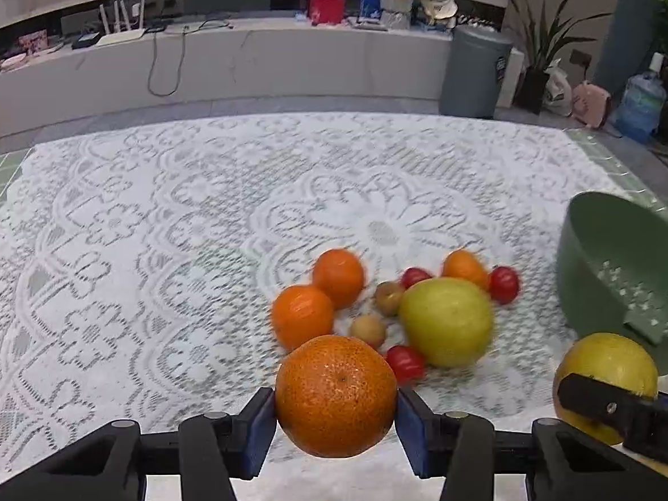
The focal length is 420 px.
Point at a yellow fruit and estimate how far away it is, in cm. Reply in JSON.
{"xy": [364, 324], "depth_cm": 30.2}
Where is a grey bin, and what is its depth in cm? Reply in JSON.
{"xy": [478, 60], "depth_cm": 143.4}
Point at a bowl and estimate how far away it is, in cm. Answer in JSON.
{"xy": [629, 275], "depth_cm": 39.1}
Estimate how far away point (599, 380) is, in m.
0.168
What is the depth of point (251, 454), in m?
0.105
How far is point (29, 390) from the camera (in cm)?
25.2
